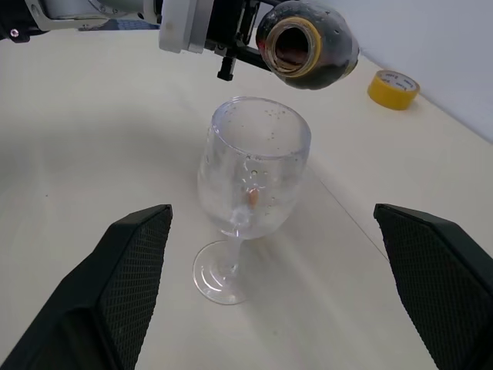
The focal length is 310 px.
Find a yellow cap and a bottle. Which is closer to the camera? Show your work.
Yellow cap: pixel (393, 89), depth ≈ 55.8 cm
Bottle: pixel (306, 44), depth ≈ 16.6 cm
Compare the depths: 16.6 < 55.8
Closer: bottle
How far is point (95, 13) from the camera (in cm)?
24.8
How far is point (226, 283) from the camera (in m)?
0.288
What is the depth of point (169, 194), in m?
0.346
